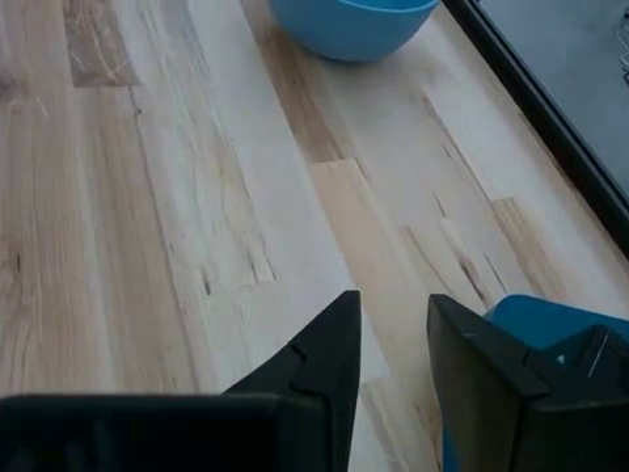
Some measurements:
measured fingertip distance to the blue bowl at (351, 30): 260 millimeters
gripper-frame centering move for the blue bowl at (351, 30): left by 15 millimeters, then up by 89 millimeters
